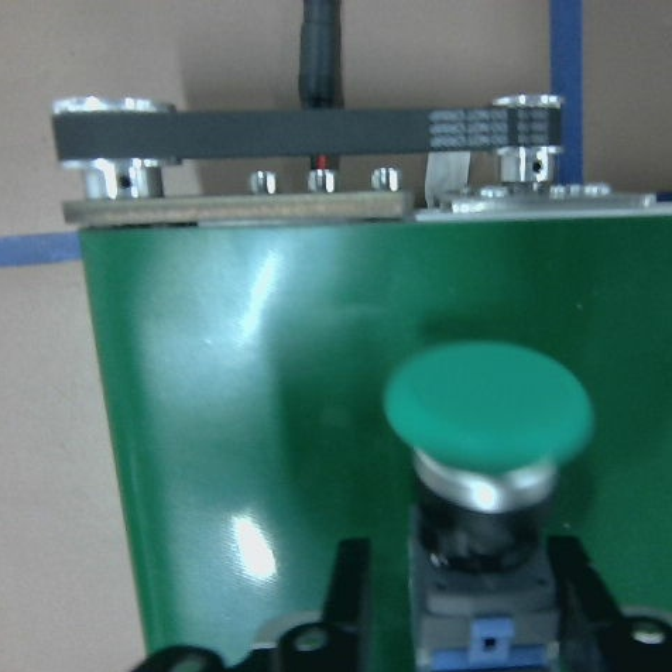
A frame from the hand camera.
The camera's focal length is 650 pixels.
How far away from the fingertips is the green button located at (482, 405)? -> approx. 2.3in
